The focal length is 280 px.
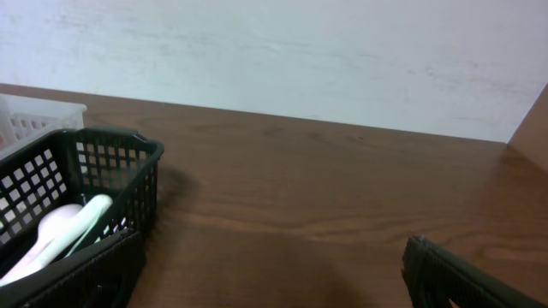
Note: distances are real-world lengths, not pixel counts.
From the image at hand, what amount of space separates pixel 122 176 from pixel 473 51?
641 mm

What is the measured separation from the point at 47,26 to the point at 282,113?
1.586 feet

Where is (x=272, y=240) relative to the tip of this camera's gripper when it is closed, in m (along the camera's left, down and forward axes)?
(-0.002, 0.065, 0.219)

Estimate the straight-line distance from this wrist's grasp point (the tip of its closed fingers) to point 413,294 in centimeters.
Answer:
4.8

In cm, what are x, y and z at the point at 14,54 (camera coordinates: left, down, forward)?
(51.6, -19.8, 55.3)

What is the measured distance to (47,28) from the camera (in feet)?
1.72

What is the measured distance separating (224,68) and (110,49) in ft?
0.73

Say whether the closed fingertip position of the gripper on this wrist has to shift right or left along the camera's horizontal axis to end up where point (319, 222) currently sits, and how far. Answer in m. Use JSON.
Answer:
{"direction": "right", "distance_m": 0.060}

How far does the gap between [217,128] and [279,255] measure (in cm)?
30.6

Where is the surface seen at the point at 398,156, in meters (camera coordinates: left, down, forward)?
(-0.237, 0.008, 0.517)

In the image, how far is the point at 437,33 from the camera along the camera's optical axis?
51.5 centimetres

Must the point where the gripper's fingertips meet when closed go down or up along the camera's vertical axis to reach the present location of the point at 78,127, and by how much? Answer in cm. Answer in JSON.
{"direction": "up", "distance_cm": 6.6}

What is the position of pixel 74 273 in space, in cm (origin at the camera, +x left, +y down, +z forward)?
(4.6, 2.8, 6.4)

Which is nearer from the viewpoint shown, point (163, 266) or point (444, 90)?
point (163, 266)

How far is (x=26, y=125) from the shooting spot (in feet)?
1.15

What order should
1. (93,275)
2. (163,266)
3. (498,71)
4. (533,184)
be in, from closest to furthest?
(93,275) < (163,266) < (533,184) < (498,71)

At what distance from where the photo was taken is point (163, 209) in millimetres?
337

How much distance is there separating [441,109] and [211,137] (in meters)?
0.49

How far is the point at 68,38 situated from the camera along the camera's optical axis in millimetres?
533

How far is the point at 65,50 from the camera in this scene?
0.55 meters

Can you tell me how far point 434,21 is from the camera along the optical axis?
504 mm

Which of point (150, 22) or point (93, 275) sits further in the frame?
point (150, 22)

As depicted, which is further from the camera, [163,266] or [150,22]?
[150,22]

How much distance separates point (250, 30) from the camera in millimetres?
515

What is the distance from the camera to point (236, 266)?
0.28m

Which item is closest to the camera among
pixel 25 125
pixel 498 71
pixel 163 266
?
pixel 163 266

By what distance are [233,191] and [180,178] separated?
7.9cm
